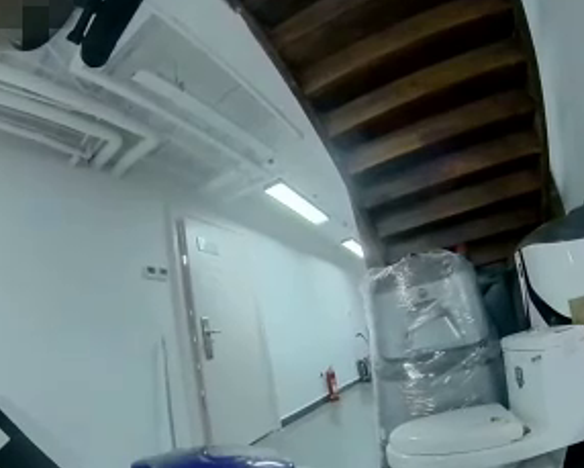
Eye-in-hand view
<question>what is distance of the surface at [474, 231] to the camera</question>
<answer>2099 mm</answer>
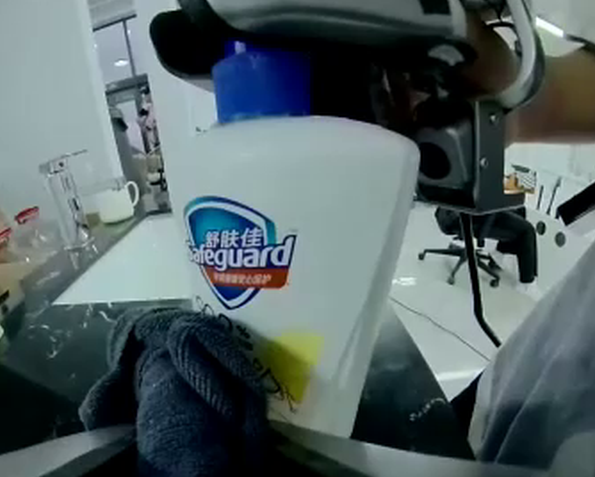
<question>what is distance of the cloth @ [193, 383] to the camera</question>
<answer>72 mm</answer>
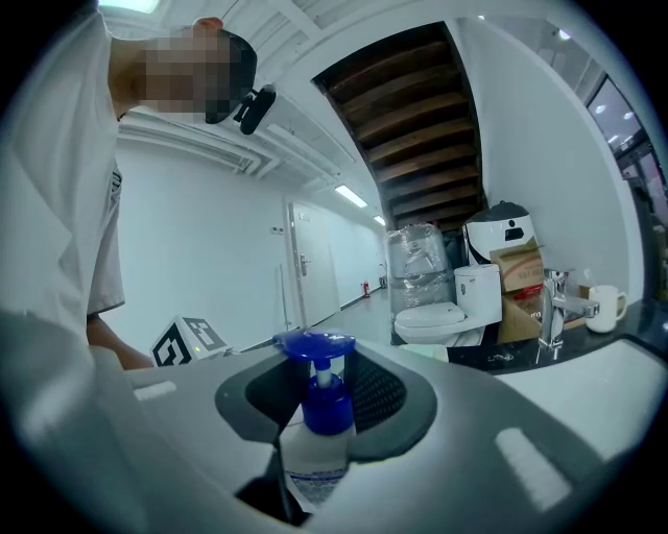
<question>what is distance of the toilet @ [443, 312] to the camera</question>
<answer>798 mm</answer>
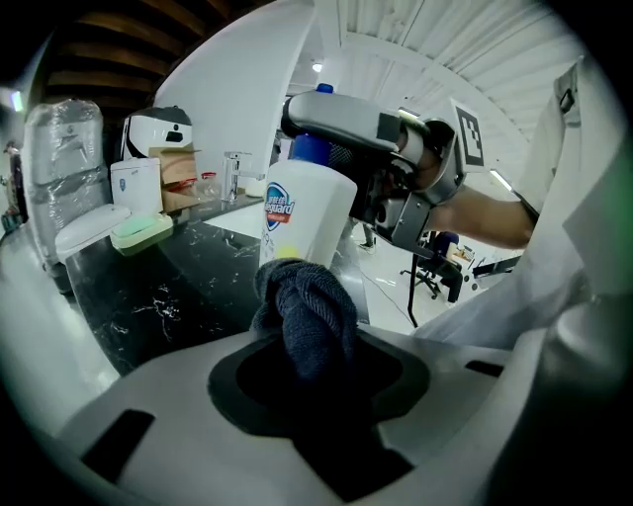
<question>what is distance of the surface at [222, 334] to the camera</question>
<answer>114 mm</answer>
